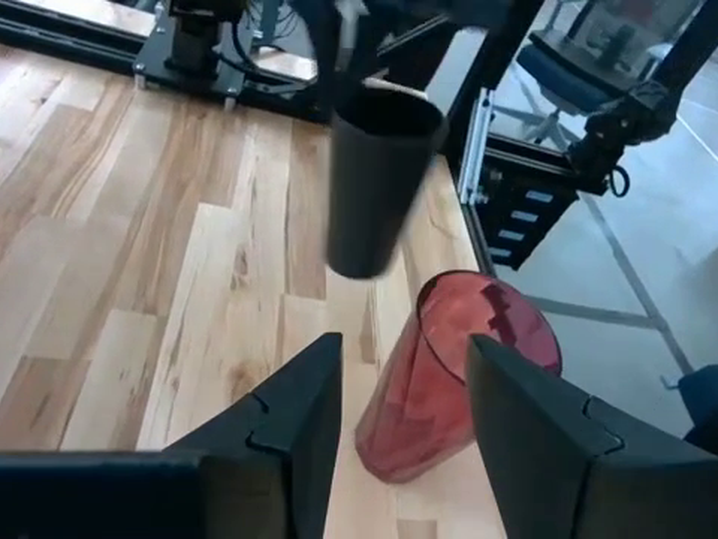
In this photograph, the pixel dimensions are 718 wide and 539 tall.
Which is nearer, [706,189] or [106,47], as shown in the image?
[106,47]

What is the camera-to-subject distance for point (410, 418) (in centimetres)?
29.3

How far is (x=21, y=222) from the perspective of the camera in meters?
0.412

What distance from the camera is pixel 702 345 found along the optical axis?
7.082ft

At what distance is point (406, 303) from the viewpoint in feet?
1.605

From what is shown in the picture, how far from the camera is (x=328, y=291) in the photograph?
467mm

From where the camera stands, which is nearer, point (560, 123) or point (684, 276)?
point (684, 276)

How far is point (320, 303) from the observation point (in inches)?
17.91

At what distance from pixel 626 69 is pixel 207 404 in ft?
10.478

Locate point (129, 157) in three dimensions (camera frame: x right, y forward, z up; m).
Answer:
(-0.238, 0.505, 0.115)

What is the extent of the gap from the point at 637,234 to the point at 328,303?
107.94 inches

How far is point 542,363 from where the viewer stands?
0.908 feet

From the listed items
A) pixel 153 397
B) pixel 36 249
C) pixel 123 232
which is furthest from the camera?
pixel 123 232

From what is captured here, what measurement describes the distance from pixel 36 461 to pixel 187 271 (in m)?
0.417

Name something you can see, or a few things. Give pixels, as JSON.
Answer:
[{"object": "black cup", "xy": [373, 178]}]

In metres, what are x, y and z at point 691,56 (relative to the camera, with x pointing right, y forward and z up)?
(0.448, 0.638, 0.287)

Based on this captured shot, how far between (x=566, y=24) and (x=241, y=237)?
3.121 meters

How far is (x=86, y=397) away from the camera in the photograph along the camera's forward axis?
33.4cm
